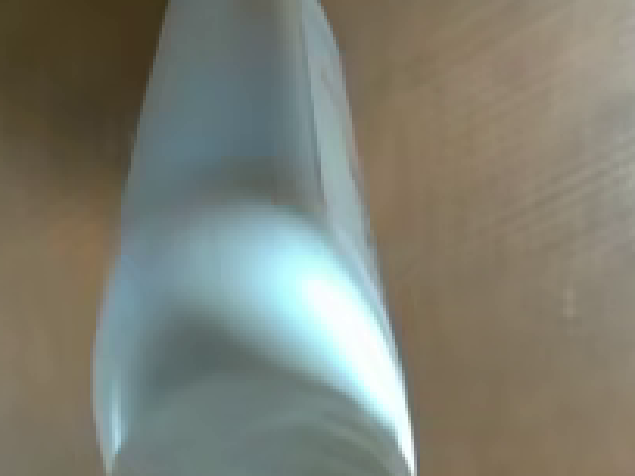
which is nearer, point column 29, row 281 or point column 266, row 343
point column 266, row 343
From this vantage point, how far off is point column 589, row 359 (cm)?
22.2 centimeters
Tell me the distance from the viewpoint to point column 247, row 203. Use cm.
10.6 centimeters
